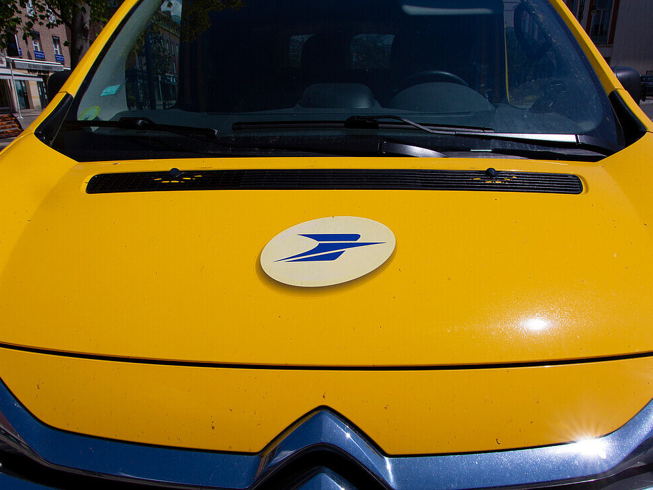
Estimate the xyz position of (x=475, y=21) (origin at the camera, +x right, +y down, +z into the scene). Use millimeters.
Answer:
(684, -1024, 2269)

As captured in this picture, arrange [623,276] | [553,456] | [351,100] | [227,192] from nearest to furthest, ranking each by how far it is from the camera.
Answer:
[553,456] < [623,276] < [227,192] < [351,100]

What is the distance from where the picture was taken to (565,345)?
106cm

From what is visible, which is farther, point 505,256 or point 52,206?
point 52,206

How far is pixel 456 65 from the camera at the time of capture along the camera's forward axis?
2184 mm

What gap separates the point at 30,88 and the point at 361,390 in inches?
1715

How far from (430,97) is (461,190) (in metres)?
0.80

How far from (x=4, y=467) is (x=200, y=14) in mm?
2033

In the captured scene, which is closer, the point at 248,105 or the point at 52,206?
the point at 52,206

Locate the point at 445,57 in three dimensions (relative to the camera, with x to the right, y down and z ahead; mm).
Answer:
(528, -830, 2196)

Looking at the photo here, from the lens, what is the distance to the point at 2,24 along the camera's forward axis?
9.42m

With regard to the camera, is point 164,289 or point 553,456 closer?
point 553,456

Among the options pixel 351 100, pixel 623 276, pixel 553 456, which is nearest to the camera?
pixel 553 456

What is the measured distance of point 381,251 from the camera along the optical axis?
1.20 metres

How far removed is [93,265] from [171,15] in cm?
156

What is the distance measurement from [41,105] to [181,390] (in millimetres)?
45147

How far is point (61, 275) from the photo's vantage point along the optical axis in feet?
4.10

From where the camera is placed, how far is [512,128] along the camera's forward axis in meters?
1.79

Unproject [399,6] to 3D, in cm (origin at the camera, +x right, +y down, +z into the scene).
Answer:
(33, -109, 226)

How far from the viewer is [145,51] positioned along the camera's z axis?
225cm

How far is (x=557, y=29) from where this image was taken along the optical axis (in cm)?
207

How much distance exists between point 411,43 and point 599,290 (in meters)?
1.48

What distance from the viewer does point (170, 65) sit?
2412mm
